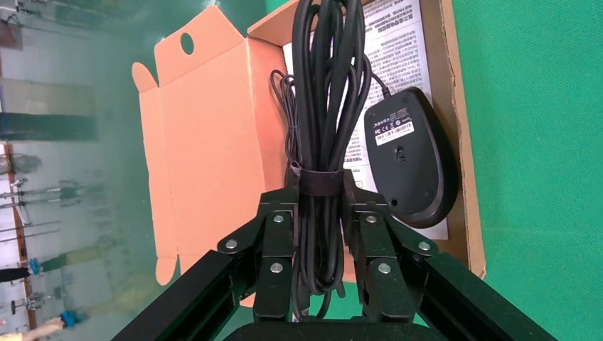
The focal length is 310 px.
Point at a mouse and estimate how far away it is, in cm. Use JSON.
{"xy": [411, 157], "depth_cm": 22.8}
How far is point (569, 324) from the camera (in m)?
0.196
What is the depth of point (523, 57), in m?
0.200
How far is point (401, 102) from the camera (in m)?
0.232
